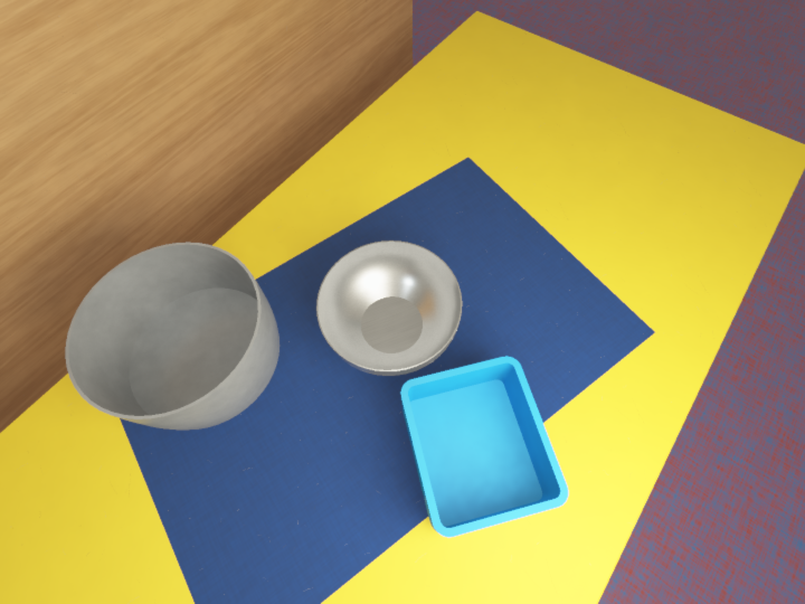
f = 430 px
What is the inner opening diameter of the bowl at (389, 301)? Roughly 18.4 centimetres
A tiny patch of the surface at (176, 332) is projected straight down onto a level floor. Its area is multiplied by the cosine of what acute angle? Roughly 0 degrees
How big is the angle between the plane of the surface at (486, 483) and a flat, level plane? Roughly 0 degrees
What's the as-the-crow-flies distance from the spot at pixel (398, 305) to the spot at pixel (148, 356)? Roughly 36.3 centimetres
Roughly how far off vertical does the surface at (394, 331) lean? Roughly 90 degrees
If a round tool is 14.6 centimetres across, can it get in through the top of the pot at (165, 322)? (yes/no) Yes
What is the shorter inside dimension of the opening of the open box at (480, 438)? Roughly 13.1 centimetres
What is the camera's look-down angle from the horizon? Roughly 64 degrees
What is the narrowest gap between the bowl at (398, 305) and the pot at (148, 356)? Roughly 6.2 centimetres
